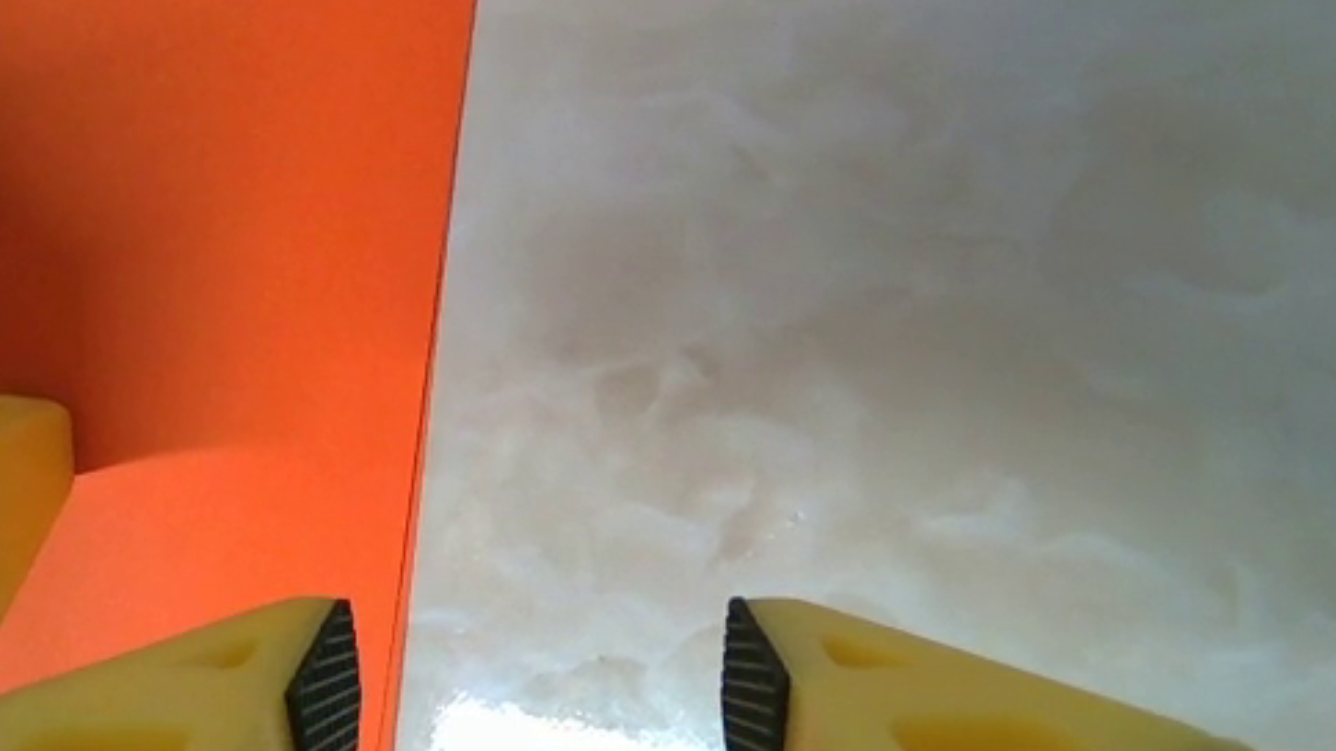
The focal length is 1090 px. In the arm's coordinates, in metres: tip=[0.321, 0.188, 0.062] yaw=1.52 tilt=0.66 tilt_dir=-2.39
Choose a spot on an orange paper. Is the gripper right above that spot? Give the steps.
Orange paper: pixel (213, 62)
Going straight down, the gripper lands at: (736, 512)
Offset right in the image ≈ -0.084 m
Offset up in the image ≈ 0.063 m
Image right, in the arm's axes = (cos(yaw), sin(yaw)) = (cos(1.52), sin(1.52)) = (0.051, 0.999)
Image up, in the arm's axes = (-sin(yaw), cos(yaw)) = (-0.999, 0.051)
Move = offset right * image right + offset up * image up = -0.084 * (0.051, 0.999) + 0.063 * (-0.999, 0.051) = (-0.067, -0.081) m
New position = tip + move = (0.321, 0.188) + (-0.067, -0.081) = (0.254, 0.107) m
Length of the move = sqrt((-0.067)^2 + (-0.081)^2) = 0.105 m
Lined up (within 0.02 m)? 0.105 >= 0.02, so no
